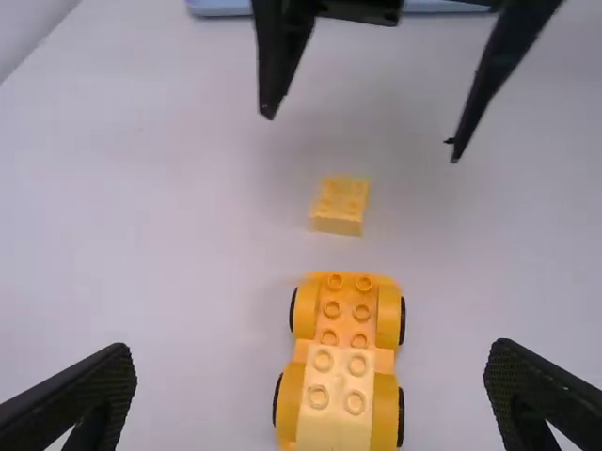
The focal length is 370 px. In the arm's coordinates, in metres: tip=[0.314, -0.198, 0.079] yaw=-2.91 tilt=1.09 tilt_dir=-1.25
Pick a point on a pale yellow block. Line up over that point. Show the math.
Pale yellow block: at (336, 406)
Spot straight below the gripper: (341, 414)
Error right in the image ≈ -0.002 m
Error up in the image ≈ 0.004 m
Image right, in the arm's axes = (cos(yaw), sin(yaw)) = (cos(-2.91), sin(-2.91)) = (-0.973, -0.230)
Image up, in the arm's axes = (-sin(yaw), cos(yaw)) = (0.230, -0.973)
Move = error right × image right + error up × image up = -0.002 × (-0.973, -0.230) + 0.004 × (0.230, -0.973) = (0.003, -0.003) m
Goal = tip + move = (0.314, -0.198) + (0.003, -0.003) = (0.317, -0.201) m
Length of the move = √(0.003² + (-0.003)²) = 0.004 m
Lined up already (within 0.02 m)? 0.004 < 0.02, so yes
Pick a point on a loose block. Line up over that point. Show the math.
Loose block: at (340, 204)
Spot straight below the gripper: (341, 414)
Error right in the image ≈ 0.004 m
Error up in the image ≈ 0.133 m
Image right, in the arm's axes = (cos(yaw), sin(yaw)) = (cos(-2.91), sin(-2.91)) = (-0.973, -0.230)
Image up, in the arm's axes = (-sin(yaw), cos(yaw)) = (0.230, -0.973)
Move = error right × image right + error up × image up = 0.004 × (-0.973, -0.230) + 0.133 × (0.230, -0.973) = (0.027, -0.130) m
Goal = tip + move = (0.314, -0.198) + (0.027, -0.130) = (0.341, -0.328) m
Length of the move = √(0.027² + (-0.130)²) = 0.133 m
Lined up already (within 0.02 m)? 0.133 ≥ 0.02, so no
